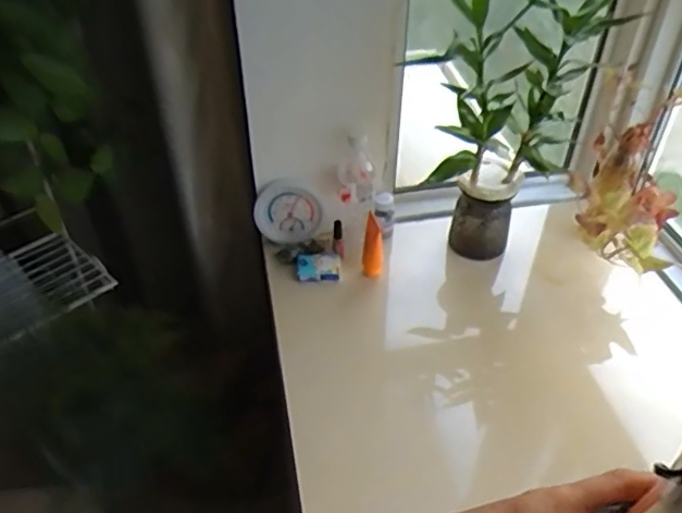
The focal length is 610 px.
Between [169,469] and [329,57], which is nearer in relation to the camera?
[329,57]

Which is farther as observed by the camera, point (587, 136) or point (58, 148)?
point (587, 136)

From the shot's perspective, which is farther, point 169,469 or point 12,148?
point 169,469

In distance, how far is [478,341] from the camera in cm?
134.7

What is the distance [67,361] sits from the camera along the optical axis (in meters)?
0.990

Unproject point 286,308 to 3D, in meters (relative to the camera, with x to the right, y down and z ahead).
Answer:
(-0.095, 0.091, 1.070)

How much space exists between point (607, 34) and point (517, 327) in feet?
2.027

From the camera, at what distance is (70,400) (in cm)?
107.7

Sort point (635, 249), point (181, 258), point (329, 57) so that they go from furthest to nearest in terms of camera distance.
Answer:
point (181, 258), point (329, 57), point (635, 249)

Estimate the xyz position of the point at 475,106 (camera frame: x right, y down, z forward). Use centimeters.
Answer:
(20.5, -22.8, 93.8)

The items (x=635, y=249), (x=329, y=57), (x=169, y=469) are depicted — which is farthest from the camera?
(x=169, y=469)

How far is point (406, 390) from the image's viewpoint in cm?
141.0

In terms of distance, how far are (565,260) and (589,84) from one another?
35.1 cm

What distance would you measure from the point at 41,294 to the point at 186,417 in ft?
1.167

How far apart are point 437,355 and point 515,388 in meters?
0.179

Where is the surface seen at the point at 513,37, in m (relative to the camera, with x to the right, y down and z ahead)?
(0.238, -0.301, 0.853)

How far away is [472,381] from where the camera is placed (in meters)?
1.360

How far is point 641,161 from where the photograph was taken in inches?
39.71

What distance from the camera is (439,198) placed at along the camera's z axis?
3.987 feet

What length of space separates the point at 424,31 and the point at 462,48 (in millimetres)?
304

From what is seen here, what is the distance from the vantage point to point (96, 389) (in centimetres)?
104.6

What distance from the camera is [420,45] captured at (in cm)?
118.9

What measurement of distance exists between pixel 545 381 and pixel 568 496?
102.3 cm
